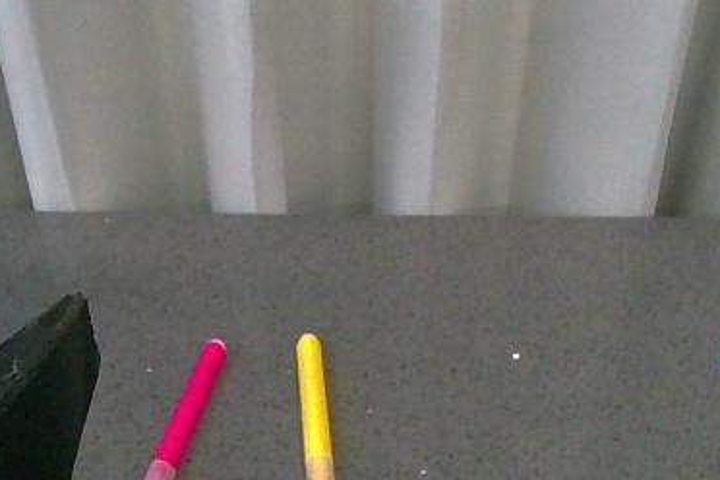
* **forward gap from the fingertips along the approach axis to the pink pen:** 20 cm
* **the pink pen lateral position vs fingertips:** 10 cm left
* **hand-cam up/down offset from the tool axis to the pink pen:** 29 cm down
